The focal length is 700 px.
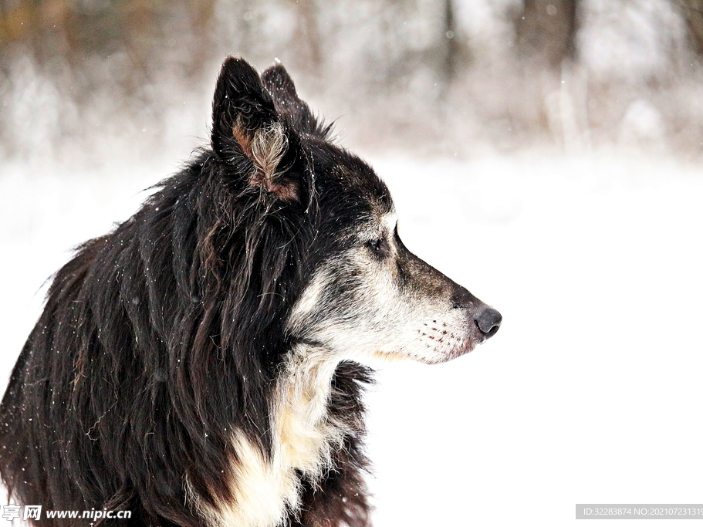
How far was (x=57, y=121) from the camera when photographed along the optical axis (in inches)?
383

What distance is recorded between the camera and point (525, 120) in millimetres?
9935

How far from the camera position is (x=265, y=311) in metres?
2.38

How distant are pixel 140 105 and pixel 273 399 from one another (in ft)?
27.1

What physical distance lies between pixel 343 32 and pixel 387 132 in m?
1.57

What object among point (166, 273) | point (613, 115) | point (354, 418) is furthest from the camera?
point (613, 115)

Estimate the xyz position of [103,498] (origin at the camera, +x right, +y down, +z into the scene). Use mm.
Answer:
(-852, 807, 2421)

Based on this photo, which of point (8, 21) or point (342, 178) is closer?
point (342, 178)

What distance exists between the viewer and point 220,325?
2.36m

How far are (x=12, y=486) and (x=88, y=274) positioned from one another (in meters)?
0.88

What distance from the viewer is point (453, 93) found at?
33.2ft

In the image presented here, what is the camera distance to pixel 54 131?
31.8 ft

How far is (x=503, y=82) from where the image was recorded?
10.0 m

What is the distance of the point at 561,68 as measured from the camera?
9.89 meters

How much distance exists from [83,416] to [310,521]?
0.96m

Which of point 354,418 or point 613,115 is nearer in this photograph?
point 354,418

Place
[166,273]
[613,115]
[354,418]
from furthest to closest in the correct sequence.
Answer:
[613,115]
[354,418]
[166,273]

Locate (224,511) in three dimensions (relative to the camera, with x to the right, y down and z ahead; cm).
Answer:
(-45, 88, 248)

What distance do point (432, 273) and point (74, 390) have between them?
4.55 ft

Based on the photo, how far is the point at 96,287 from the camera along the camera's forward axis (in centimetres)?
250

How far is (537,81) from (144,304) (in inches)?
345

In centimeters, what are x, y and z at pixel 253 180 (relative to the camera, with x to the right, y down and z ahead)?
(-32, -27, 229)
